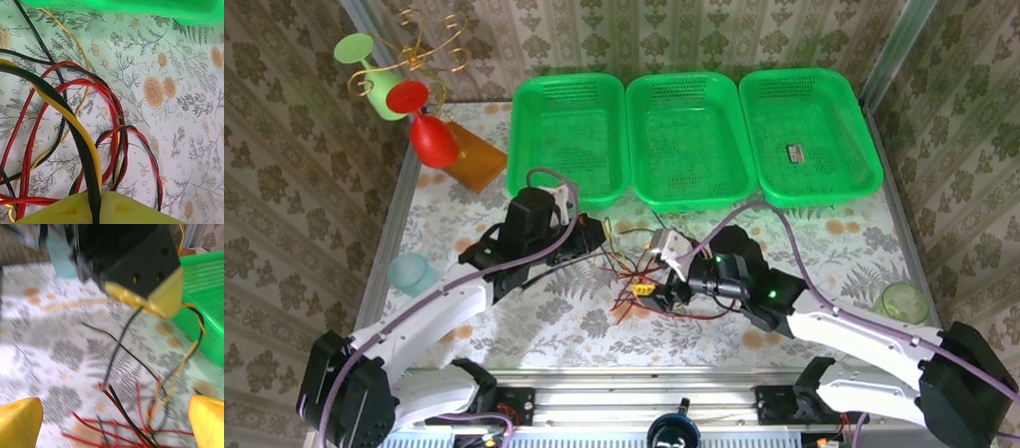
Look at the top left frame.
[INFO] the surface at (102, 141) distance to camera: 34 centimeters
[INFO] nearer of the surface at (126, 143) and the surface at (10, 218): the surface at (10, 218)
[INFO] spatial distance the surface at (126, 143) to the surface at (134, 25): 15 centimeters
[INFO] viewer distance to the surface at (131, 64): 39 centimeters
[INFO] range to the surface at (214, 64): 56 centimeters
